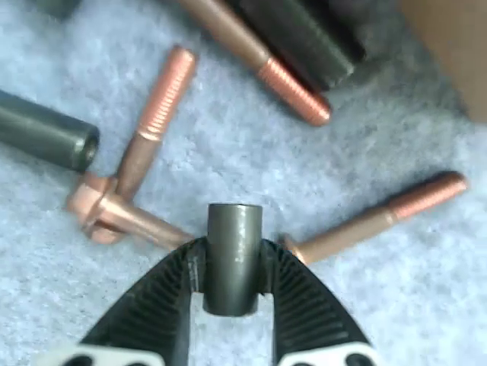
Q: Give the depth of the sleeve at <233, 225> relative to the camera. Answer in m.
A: Approximately 0.109 meters
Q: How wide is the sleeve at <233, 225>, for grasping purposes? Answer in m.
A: Approximately 0.017 meters
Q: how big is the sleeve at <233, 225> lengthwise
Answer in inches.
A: Approximately 1.4 inches
